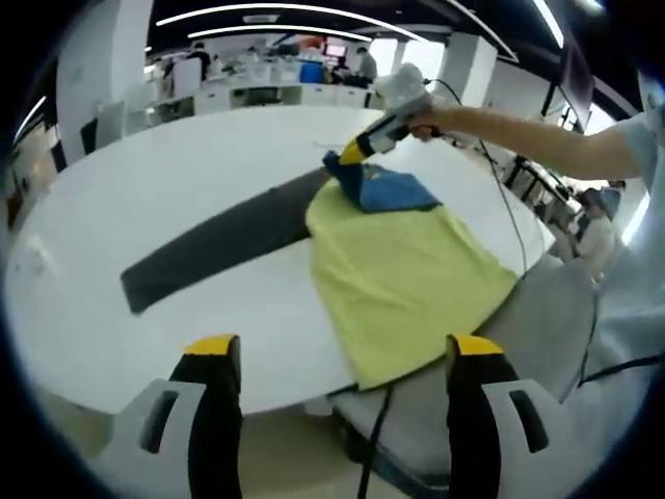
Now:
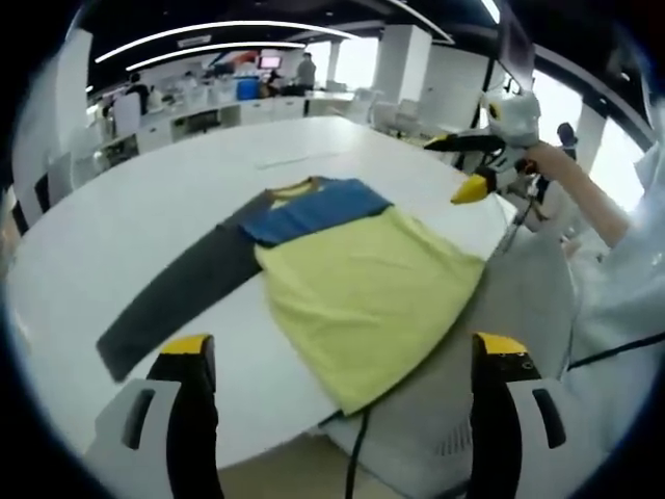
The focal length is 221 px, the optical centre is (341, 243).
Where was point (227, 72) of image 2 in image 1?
[291, 53]
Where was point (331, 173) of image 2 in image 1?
[388, 164]
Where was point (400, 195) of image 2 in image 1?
[449, 198]
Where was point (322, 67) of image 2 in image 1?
[386, 63]
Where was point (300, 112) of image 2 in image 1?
[361, 103]
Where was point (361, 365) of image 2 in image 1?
[386, 344]
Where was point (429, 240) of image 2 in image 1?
[471, 245]
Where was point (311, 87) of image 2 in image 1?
[372, 81]
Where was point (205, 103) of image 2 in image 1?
[267, 79]
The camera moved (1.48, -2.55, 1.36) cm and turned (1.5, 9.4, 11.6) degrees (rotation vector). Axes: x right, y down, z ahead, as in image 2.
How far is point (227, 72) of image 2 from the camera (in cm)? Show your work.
Same point in image 1: (291, 53)
Lens distortion: too large to triangulate
Depth by eye ≈ 351.3 cm
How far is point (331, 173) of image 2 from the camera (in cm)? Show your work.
Same point in image 1: (388, 164)
Lens distortion: small
Corrected for the turn = (388, 164) rotated by (-1.5, -9.4, -11.6) degrees = (335, 168)
Disparity in y = 168 - 173 = -5 px, too small to triangulate
Depth by eye ≈ 58.9 cm
